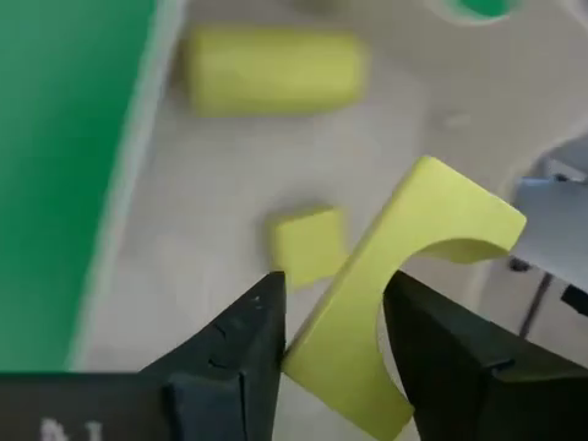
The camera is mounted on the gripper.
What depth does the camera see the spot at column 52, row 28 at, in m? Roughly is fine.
That's 0.13 m.
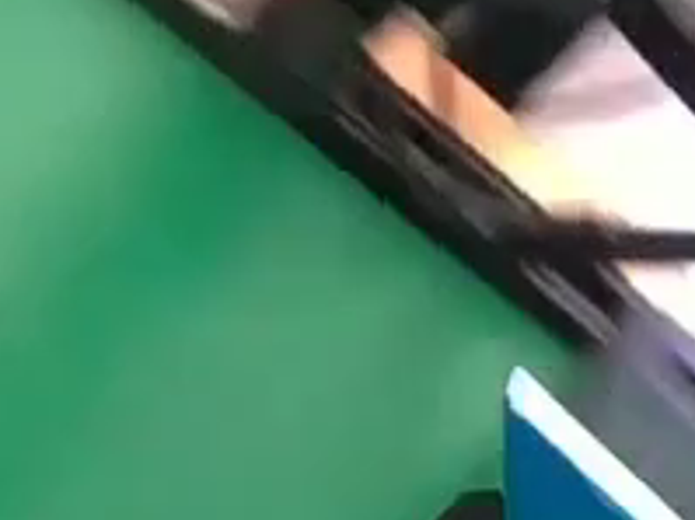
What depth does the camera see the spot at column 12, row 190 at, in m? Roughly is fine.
That's 0.41 m.
